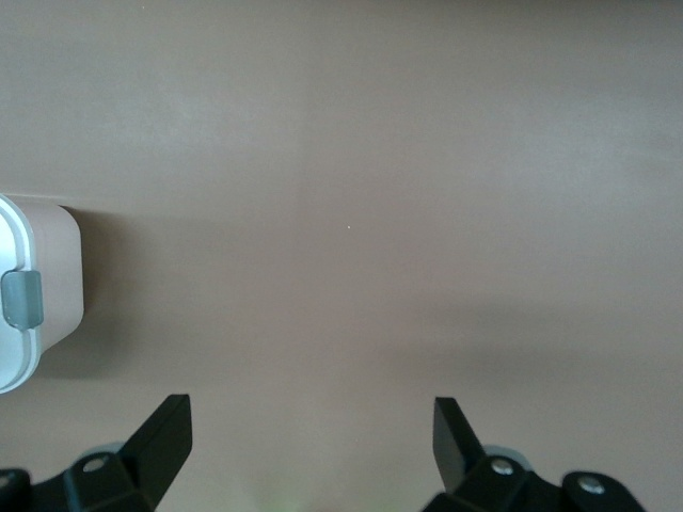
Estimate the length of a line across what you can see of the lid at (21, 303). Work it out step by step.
Physical size: about 19.5 cm
Endpoints: (21, 212), (21, 383)
Apparent size = 383 - 212 = 171 px
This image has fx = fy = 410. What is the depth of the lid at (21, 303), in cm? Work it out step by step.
Depth = focal length * physical size / apparent size = 410 * 19.5 / 171 = 46.8 cm
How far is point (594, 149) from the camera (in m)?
0.584
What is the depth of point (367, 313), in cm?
61.6
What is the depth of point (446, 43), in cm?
55.9
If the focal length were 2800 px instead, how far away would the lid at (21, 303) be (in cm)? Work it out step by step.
Depth = focal length * physical size / apparent size = 2800 * 19.5 / 171 = 319.3 cm
